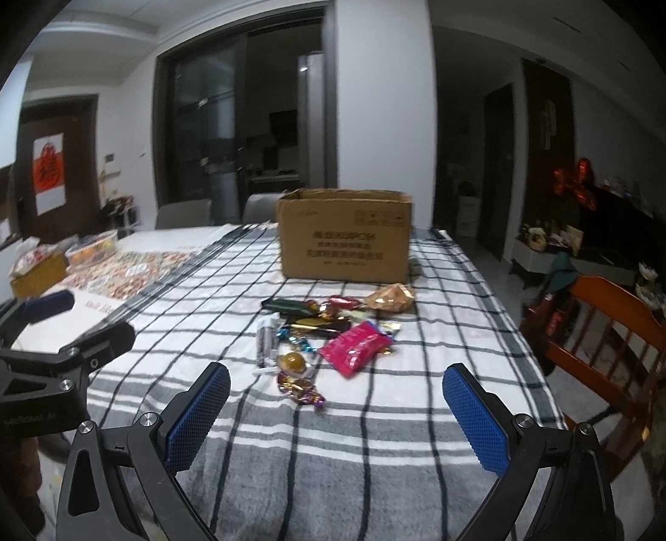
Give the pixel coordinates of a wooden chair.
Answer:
(604, 334)

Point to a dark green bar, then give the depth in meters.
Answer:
(288, 306), 0.363 meters

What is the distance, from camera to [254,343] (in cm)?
31.5

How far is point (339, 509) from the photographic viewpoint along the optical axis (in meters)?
0.13

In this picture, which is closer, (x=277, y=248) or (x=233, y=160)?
(x=277, y=248)

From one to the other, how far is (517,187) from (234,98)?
2666 millimetres

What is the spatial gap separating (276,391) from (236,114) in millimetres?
1929

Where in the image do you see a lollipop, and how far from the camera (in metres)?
(292, 362), 0.266 metres

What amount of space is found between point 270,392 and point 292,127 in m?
3.94

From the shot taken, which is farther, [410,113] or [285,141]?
[285,141]

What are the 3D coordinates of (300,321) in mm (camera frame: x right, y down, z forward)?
(-44, 67, 341)

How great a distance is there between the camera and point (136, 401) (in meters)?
0.20

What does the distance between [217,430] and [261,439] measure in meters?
0.04

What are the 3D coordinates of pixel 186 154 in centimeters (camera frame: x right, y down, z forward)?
(-119.7, -96.8, 174.4)

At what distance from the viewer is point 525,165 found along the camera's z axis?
6.039 ft

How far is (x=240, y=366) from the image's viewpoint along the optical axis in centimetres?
27.5

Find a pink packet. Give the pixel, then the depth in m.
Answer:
(356,345), 0.279 m

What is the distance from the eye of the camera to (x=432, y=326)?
0.34m

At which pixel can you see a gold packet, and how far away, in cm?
[390,298], 36.2 cm

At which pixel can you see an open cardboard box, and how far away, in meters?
[345, 234], 0.435 meters

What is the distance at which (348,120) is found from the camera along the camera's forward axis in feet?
4.58

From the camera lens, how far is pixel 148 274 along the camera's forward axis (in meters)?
0.54
